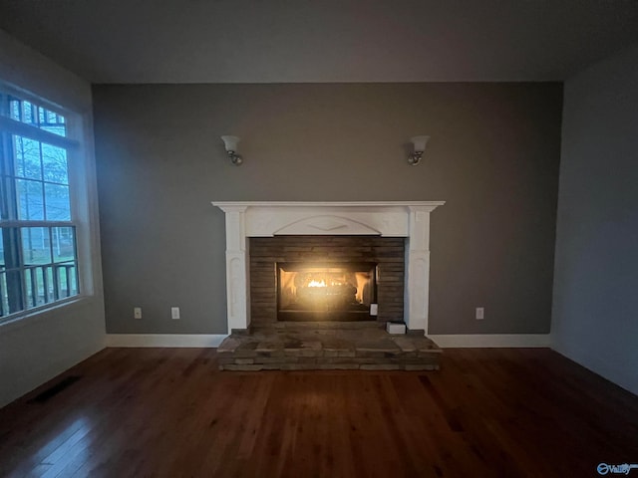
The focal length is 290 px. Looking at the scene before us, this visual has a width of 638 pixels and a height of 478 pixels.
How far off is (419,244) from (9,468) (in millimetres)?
3170

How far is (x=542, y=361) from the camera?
106 inches

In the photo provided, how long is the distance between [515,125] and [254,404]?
339 centimetres

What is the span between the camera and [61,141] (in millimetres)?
2611

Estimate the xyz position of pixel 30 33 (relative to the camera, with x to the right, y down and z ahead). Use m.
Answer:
(-2.06, -1.47, 2.07)

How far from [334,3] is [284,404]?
105 inches

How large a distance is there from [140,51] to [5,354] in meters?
2.45

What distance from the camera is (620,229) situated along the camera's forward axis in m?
2.31

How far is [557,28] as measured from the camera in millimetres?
2004

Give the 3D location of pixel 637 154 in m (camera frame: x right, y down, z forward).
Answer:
(2.40, -0.63, 2.19)

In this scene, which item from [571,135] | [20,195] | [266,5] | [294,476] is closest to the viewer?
[294,476]

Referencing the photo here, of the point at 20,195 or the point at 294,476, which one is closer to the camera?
the point at 294,476

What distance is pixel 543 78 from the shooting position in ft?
8.93

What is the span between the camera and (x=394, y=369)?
254cm

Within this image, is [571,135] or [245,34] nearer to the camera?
[245,34]

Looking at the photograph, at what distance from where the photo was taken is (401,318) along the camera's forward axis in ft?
9.98

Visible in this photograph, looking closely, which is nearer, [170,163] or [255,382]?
[255,382]

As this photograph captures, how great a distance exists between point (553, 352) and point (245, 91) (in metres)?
3.99

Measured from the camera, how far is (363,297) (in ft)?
10.2

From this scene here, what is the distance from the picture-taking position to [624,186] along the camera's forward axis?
2279 mm

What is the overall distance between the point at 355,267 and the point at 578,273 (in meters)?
2.04

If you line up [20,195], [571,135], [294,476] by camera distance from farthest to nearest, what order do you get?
[571,135]
[20,195]
[294,476]

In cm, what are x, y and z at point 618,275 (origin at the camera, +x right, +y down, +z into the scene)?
(240, 29, 232)
